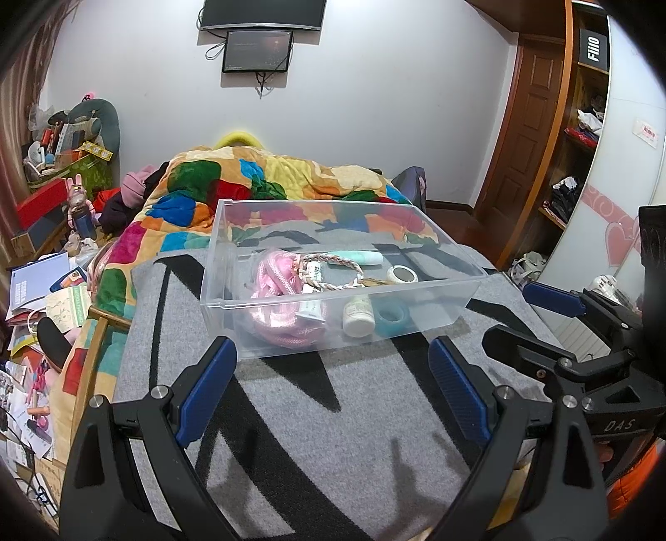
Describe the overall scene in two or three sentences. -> A clear plastic bin holding a pink bundle, small bottles and rolls sits on a grey surface with black stripes, with black gripper arms with blue pads in front of it. Behind it is a bright multicoloured quilt in a room with pale walls, and a cluttered pile of papers and other items is on the left. A brown door and open shelves are on the right.
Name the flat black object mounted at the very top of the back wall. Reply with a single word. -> Television
How far into the scene is the white bottle at [357, 316], counting from the camera, in millimeters? -> 195 millimetres
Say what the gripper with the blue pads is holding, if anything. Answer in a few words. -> Nothing, it's empty
Tell me the distance from the viewpoint to the blue tape roll at [392, 318]. Answer in millimeters. -> 213 millimetres
